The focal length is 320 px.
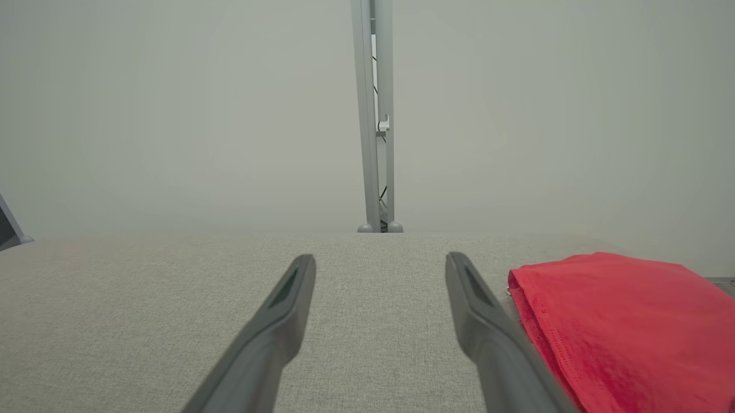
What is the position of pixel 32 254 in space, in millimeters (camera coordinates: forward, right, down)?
(526, -559, 79)

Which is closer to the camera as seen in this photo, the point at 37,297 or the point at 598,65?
the point at 37,297

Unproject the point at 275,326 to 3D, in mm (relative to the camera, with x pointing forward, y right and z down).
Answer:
(78, -23, 30)

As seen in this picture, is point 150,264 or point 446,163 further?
point 446,163

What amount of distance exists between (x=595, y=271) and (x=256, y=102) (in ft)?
2.302

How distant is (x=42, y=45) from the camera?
2.337 feet

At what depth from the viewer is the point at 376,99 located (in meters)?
0.729

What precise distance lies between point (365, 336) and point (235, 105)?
2.079 ft

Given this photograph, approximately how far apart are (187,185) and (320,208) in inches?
13.11

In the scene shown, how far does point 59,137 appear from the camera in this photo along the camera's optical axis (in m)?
0.787

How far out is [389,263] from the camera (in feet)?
1.363

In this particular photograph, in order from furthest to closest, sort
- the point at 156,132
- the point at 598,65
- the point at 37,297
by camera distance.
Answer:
the point at 156,132 → the point at 598,65 → the point at 37,297

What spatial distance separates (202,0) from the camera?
67.2 cm

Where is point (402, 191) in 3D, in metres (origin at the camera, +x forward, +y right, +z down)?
(0.793, 0.084, -0.037)

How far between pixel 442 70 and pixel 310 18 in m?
0.284

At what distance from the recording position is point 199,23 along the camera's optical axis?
2.258 feet

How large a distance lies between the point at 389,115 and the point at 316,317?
526mm

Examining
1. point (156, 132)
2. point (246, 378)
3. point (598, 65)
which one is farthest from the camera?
point (156, 132)

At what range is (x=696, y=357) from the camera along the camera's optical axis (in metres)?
0.209

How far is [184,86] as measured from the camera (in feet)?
2.406

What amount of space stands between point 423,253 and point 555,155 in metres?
0.485

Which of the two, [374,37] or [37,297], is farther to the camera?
[374,37]

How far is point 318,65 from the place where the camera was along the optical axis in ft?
2.307
